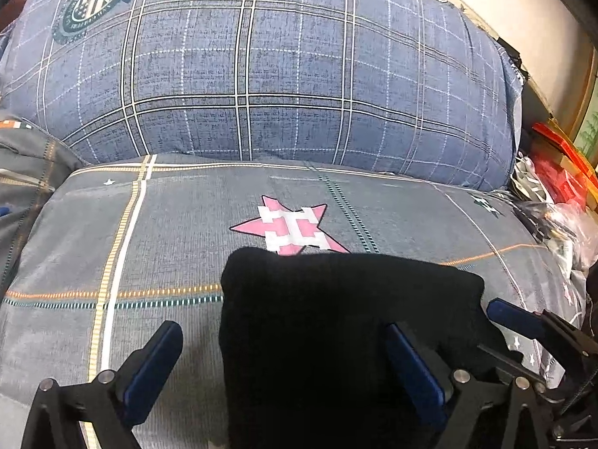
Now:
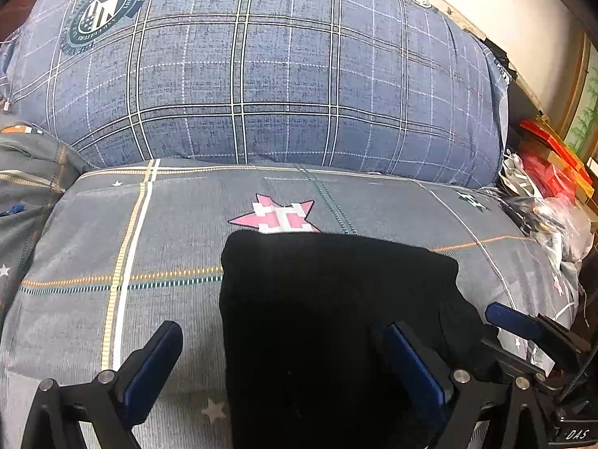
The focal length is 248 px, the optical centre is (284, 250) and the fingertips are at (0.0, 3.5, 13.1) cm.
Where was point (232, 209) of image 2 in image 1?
[235, 213]
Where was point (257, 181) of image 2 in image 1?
[263, 181]
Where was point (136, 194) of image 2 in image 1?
[128, 194]
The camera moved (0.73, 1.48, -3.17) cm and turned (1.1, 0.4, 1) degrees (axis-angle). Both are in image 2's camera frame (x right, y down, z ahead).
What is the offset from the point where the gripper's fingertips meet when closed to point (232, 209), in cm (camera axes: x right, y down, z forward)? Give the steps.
Match in image 1: (235, 213)
Lens distortion: small
Without the rotation = (235, 213) rotated by (-1.1, -0.4, -1) degrees = (233, 219)
Parallax in y = 219 - 209 = 10 px
Pixels from centre = 219 - 250 = -31 px
Depth = (focal length · move down - pixels from centre · move ahead) / parallax = (248 · 1.48 - (-31) · (-3.17)) / 10 = (367.04 - 98.27) / 10 = 268.77 / 10 = 26.9 cm
Right of the camera ≈ -5.8 cm
Down from the camera ≈ -4.5 cm
Offset = (right, down, depth) - fingertips = (-5.8, -4.5, 26.9) - (0.0, 3.5, 13.1) = (-5.8, -8.0, 13.8) cm
Between the fingers? no
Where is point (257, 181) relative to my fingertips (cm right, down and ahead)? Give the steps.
Match in image 1: (263, 181)
Lens distortion: small
Without the rotation = (263, 181) rotated by (-1.1, -0.4, -1) degrees = (260, 186)
Parallax in y = 186 - 181 = 5 px, too small to triangulate
Depth ≈ 31.9 cm
Right of the camera ≈ -3.7 cm
Down from the camera ≈ -9.1 cm
Offset = (right, down, depth) - fingertips = (-3.7, -9.1, 31.9) - (0.0, 3.5, 13.1) = (-3.7, -12.6, 18.8) cm
Between the fingers? no
